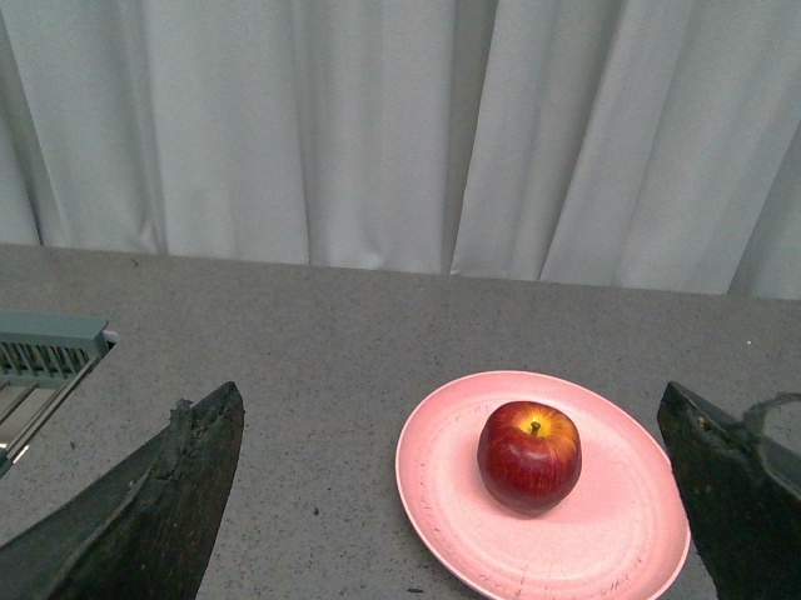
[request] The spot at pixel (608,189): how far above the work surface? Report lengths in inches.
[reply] Approximately 5.7 inches.
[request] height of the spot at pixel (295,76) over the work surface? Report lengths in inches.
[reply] Approximately 9.8 inches.
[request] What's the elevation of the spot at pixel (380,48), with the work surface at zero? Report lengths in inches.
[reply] Approximately 11.2 inches.
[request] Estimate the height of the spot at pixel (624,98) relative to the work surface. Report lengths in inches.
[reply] Approximately 9.9 inches.
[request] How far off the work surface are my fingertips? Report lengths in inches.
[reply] Approximately 11.0 inches.
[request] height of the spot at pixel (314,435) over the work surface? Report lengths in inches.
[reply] Approximately 0.0 inches.
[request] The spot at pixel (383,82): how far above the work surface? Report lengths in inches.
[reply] Approximately 9.8 inches.
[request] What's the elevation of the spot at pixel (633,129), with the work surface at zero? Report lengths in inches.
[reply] Approximately 8.6 inches.
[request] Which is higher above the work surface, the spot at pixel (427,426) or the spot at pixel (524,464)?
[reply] The spot at pixel (524,464).
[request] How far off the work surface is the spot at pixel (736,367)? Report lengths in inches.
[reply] Approximately 0.0 inches.
